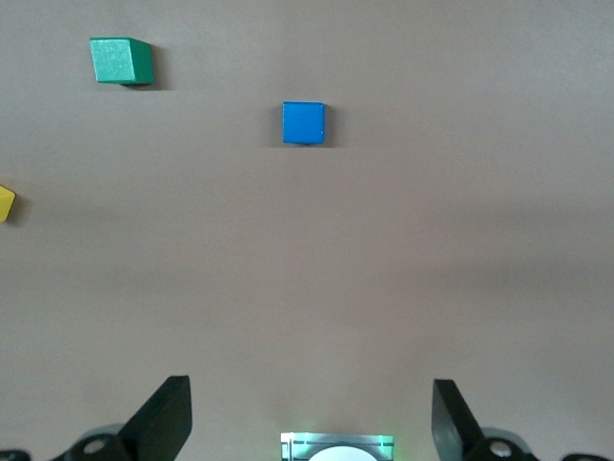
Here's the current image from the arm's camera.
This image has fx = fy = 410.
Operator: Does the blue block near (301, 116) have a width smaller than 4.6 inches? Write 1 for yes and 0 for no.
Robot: 1
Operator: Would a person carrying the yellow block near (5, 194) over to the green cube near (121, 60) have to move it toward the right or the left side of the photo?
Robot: right
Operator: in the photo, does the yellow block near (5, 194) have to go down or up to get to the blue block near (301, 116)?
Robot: up
